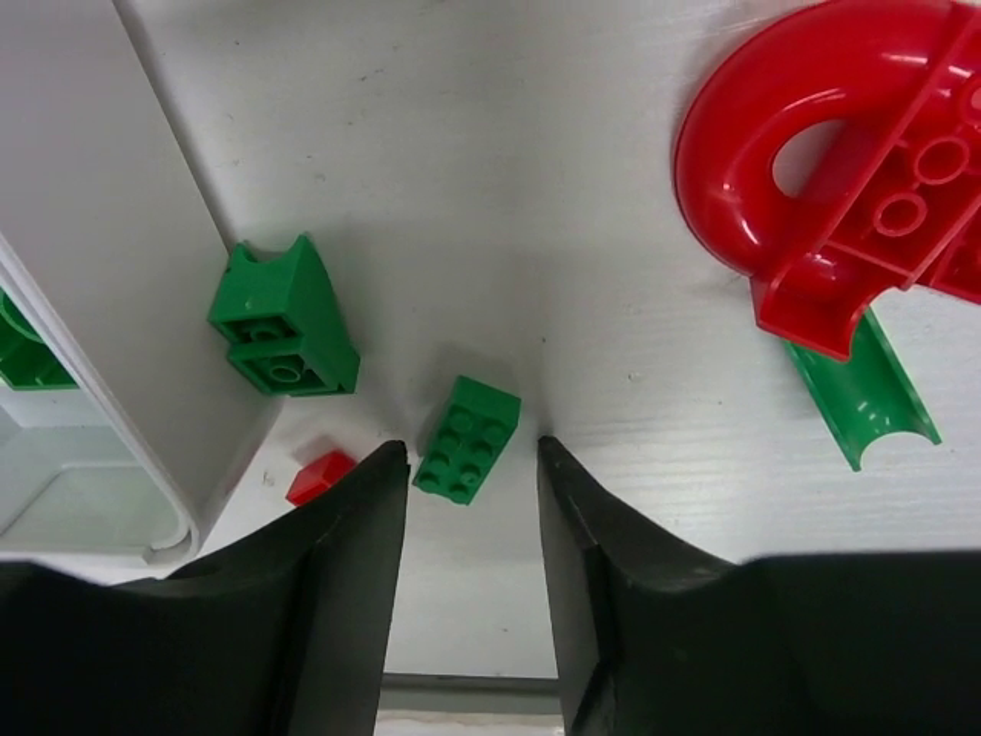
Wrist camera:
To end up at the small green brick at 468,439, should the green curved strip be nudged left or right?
Left.
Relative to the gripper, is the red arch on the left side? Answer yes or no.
No.
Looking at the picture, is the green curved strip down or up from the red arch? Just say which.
Down.
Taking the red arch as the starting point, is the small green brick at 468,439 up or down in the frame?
Down.
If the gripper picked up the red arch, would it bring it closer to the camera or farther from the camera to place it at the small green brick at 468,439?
Farther.
